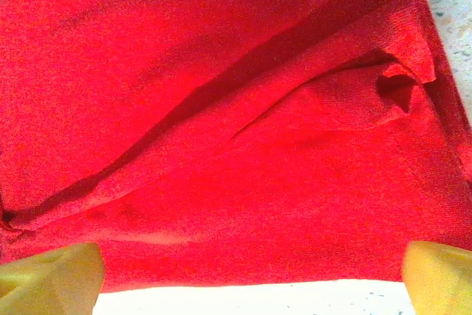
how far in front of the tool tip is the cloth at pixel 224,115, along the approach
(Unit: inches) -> Approximately 2.5 in.
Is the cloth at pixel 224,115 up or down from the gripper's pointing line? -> Up.
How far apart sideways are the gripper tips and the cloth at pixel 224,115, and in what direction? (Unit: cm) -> Left: 1.2 cm.
